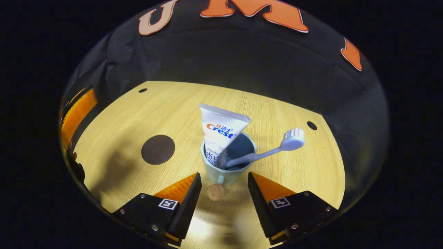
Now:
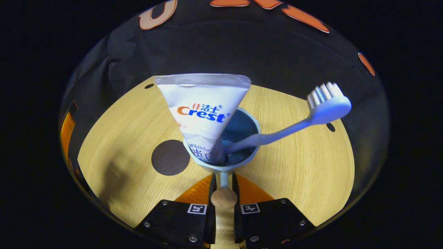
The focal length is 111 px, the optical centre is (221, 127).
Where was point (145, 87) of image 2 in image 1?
[139, 91]
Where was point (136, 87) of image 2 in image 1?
[131, 91]
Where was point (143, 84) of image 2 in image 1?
[137, 88]
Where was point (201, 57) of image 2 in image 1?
[191, 64]
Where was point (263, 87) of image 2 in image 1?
[246, 91]
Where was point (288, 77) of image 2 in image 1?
[269, 82]
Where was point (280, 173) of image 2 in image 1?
[262, 164]
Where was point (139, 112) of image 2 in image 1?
[132, 113]
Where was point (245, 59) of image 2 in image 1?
[230, 66]
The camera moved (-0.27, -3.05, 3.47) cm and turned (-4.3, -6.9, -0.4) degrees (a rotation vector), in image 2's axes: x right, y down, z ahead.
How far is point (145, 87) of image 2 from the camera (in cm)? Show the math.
Same point in image 1: (139, 91)
Lens distortion: too large to triangulate
Depth by eye ≈ 46.2 cm
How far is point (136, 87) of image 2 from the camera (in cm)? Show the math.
Same point in image 1: (131, 91)
Lens distortion: too large to triangulate
Depth by eye ≈ 48.5 cm
